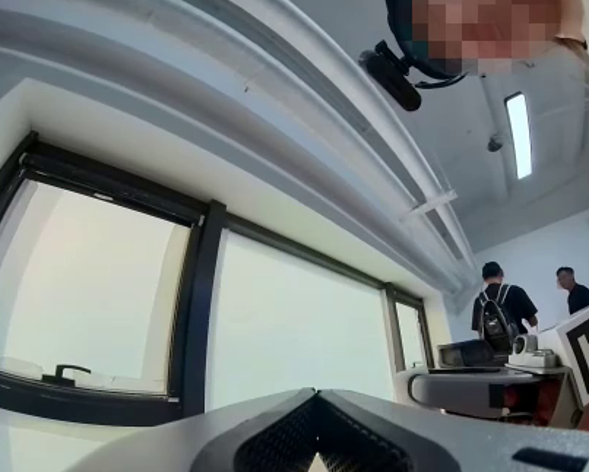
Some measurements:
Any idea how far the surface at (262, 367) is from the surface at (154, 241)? 73.0 cm
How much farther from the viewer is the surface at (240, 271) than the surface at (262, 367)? 18.2 cm
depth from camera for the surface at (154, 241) 86.5 cm
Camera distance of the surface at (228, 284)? 101.0 cm
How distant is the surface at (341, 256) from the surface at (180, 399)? 126.4 cm
